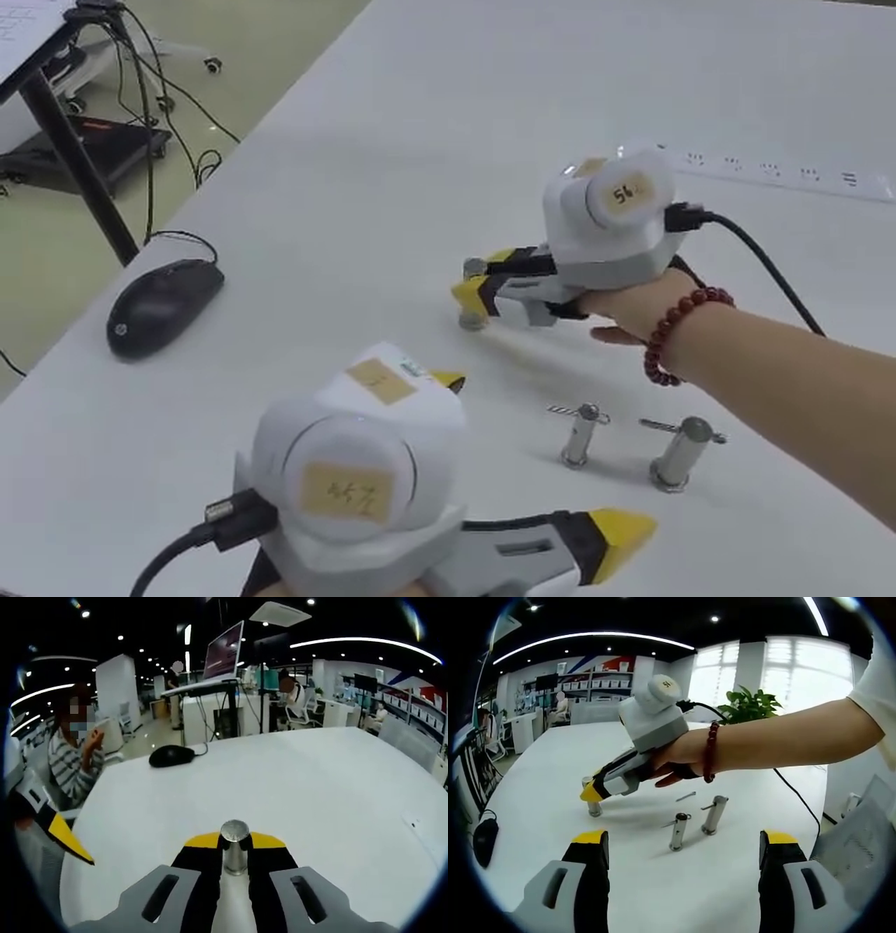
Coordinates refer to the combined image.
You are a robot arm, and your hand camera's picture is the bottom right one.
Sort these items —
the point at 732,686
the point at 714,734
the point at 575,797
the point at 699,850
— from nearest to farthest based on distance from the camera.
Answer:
the point at 714,734 < the point at 699,850 < the point at 575,797 < the point at 732,686

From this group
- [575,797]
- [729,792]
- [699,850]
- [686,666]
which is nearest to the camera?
[699,850]

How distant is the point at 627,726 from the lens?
153mm

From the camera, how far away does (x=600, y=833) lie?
9.2 cm

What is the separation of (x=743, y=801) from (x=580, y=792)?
1.150 ft

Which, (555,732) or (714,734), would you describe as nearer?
(714,734)

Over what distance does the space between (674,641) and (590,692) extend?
3075 mm

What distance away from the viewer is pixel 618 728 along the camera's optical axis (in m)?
0.810

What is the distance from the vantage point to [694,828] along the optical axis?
22.3cm

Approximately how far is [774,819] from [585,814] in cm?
36.6

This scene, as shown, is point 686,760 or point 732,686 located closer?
point 686,760

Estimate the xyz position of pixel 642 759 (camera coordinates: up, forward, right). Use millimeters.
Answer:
(6, 164, -33)

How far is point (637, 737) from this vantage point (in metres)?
0.154

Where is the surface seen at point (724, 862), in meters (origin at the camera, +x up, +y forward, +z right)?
(-0.135, 0.164, 0.071)

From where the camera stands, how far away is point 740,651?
219.5cm

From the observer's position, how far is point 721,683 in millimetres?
2937

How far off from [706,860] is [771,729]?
18.2 centimetres

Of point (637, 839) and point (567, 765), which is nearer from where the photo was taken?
point (637, 839)

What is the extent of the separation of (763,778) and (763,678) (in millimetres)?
2586

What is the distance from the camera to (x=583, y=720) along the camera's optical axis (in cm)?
92.8

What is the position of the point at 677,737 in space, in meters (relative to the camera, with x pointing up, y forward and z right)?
(0.030, 0.164, 0.005)

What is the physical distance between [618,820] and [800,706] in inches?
102.78

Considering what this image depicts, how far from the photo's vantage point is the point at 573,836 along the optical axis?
0.551 feet
